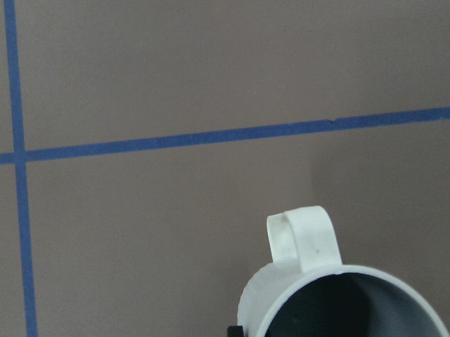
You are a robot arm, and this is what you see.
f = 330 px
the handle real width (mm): 29
